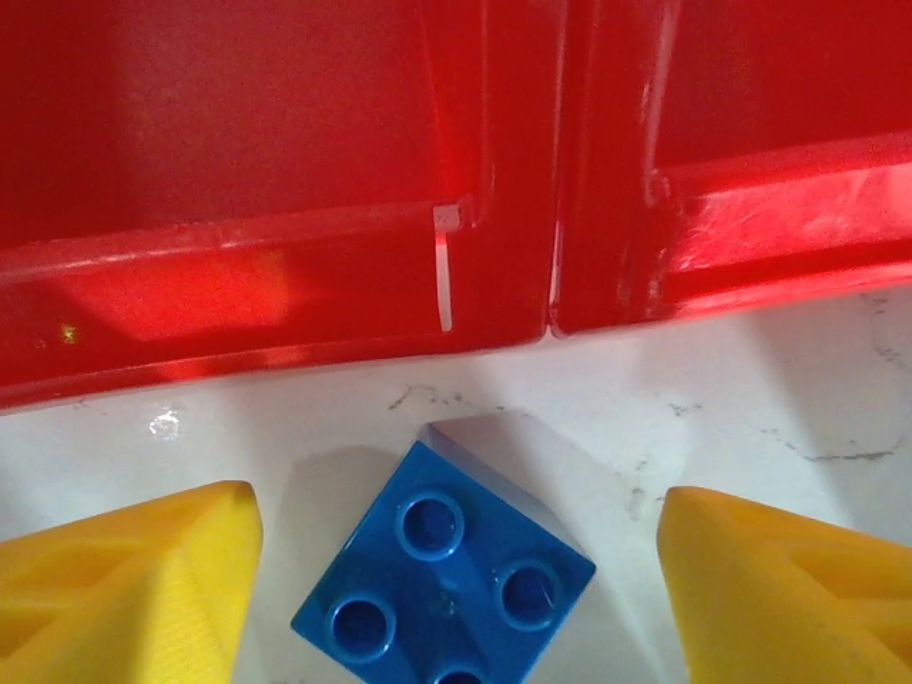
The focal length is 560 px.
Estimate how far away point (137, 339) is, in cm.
8.4
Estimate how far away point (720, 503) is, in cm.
8.2
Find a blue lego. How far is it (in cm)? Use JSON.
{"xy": [458, 577], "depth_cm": 7.5}
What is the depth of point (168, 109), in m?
0.119
